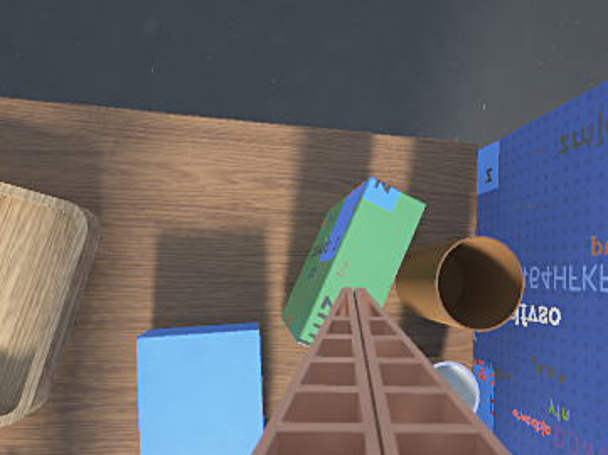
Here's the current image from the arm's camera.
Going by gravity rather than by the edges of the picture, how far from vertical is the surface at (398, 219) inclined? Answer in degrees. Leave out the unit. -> 90
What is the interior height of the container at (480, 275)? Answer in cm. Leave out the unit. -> 8.6
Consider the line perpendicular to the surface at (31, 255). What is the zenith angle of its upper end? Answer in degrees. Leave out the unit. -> 0
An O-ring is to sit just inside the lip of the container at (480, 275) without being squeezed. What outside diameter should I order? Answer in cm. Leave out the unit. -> 6.2
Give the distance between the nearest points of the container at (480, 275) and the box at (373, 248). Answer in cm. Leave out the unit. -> 3.9
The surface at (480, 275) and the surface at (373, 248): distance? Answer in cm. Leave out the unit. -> 15.8
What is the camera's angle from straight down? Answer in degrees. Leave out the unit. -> 9
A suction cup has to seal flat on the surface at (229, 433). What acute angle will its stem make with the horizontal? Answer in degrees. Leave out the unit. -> 90
